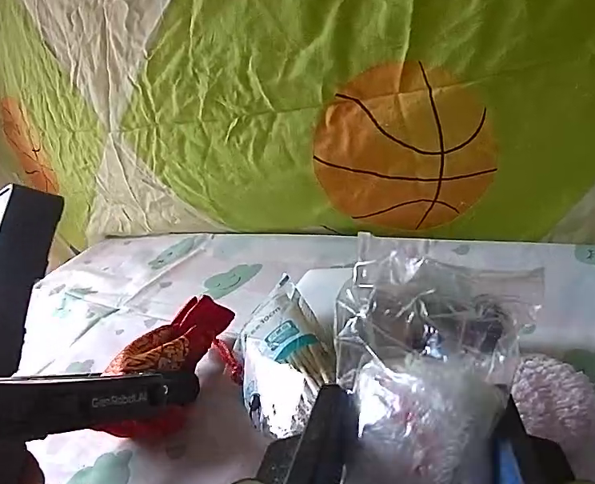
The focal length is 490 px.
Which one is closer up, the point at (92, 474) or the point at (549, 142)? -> the point at (92, 474)
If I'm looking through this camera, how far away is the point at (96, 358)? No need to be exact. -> Estimated at 36 cm.
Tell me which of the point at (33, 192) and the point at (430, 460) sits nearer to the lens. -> The point at (430, 460) is nearer.
